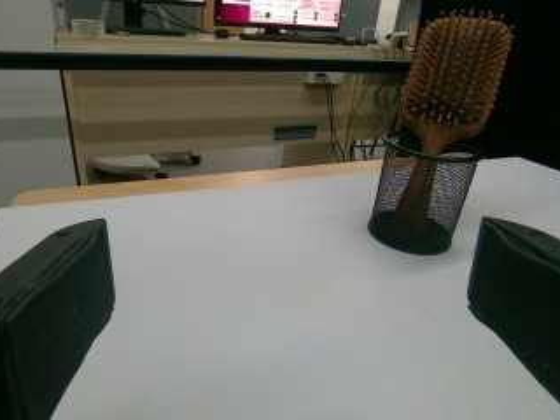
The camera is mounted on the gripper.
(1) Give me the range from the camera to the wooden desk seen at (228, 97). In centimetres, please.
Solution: I'd estimate 148.8 centimetres.
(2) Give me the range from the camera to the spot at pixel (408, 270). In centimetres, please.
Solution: I'd estimate 34.9 centimetres.
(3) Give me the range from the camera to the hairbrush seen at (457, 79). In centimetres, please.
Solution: I'd estimate 37.3 centimetres.
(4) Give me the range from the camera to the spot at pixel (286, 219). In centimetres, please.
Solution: I'd estimate 41.6 centimetres.
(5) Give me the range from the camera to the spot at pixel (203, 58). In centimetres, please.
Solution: I'd estimate 107.0 centimetres.
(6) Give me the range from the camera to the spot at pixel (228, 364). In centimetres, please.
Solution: I'd estimate 23.4 centimetres.
